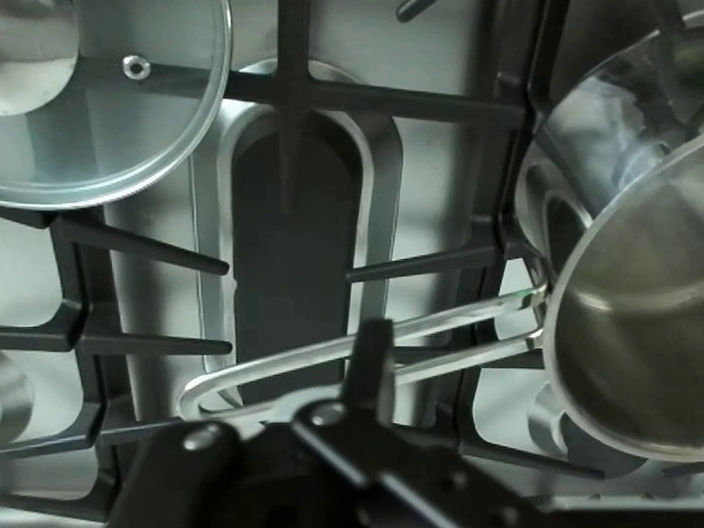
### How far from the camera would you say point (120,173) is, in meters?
0.325 meters

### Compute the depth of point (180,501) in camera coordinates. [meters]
0.098 meters

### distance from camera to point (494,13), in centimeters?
32.1 centimeters

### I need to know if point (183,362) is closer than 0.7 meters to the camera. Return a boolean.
true

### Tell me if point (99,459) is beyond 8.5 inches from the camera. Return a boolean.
true

